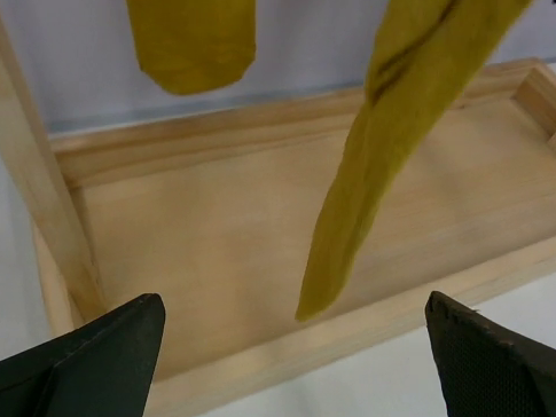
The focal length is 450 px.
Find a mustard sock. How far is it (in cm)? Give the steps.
Location: (193, 17)
Edges: (133, 33), (253, 33)
Apparent size = 253 − 133 = 120 px
Physical size ≈ 7.7 cm
Depth = focal length × physical size ÷ apparent size = 450 × 7.7 ÷ 120 = 28.9 cm
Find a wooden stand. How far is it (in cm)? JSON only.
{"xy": [193, 211], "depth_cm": 39.4}
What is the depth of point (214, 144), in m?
0.417
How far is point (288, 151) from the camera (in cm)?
45.1
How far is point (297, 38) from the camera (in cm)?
48.8
